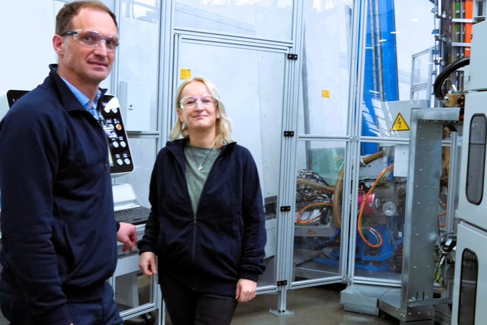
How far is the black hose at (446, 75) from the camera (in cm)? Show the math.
Opposite edges: (467, 56), (436, 98)
Actual span ≈ 32.2 cm
Span in the image = √((467 − 436)² + (98 − 56)²) = 52 px
Focal length ≈ 510 px
Depth = focal length × actual span / span in the image = 510 × 32.2 / 52 = 315.8 cm
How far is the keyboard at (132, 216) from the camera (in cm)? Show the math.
Opposite edges: (115, 217), (149, 211)
Actual span ≈ 18.7 cm
Span in the image = √((149 − 115)² + (217 − 211)²) = 35 px
Depth = focal length × actual span / span in the image = 510 × 18.7 / 35 = 272.5 cm
